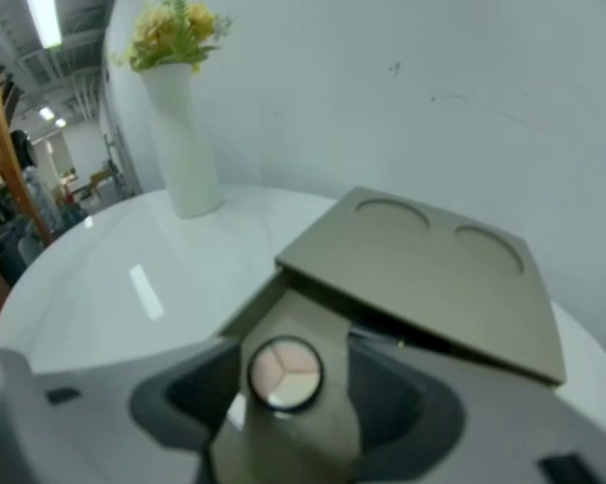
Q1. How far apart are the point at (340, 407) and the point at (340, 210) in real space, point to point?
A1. Close to 7.1 in.

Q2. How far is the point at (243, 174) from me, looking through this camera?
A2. I'd say 20.4 in.

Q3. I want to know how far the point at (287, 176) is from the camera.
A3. 16.5 in from the camera.

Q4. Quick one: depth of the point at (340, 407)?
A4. It's 4.1 in away.

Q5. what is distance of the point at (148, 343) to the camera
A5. 5.3 in, roughly.

